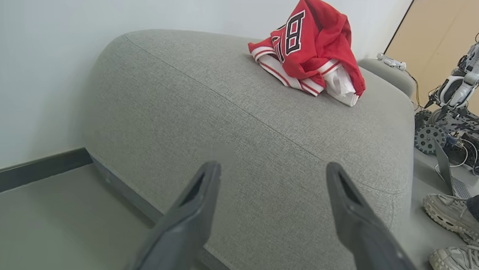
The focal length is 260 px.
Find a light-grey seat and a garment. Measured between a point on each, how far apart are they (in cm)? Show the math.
Light-grey seat: at (188, 107), depth ~ 35.3 cm
Garment: at (304, 53), depth ~ 38.4 cm
Difference in the image plane ~ 18.2 cm
Depth difference = 38.4 - 35.3 = 3.1 cm
Straight-line distance = sqrt(difference in the image plane**2 + depth difference**2) = sqrt(18.2**2 + 3.1**2) = 18.5 cm
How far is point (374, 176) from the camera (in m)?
0.325
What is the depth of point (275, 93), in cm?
37.8
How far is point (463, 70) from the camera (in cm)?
164.9
